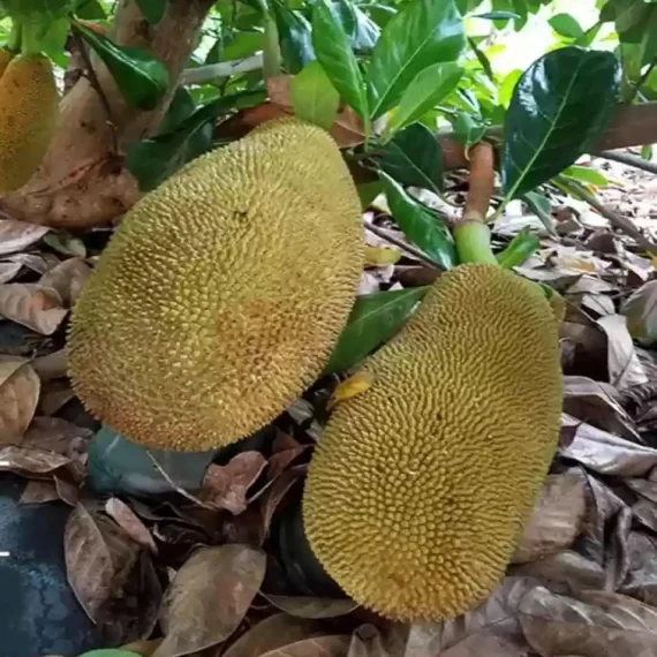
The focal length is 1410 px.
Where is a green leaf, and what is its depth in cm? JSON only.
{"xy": [556, 115], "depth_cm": 175.9}
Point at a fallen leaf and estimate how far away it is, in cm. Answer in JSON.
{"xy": [96, 559], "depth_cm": 156.6}
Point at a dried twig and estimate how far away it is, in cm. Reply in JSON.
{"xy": [97, 89], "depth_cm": 190.8}
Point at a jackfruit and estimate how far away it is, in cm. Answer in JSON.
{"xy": [438, 451], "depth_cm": 141.5}
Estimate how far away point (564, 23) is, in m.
2.171
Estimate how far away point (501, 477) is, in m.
1.433
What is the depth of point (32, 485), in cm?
167.6
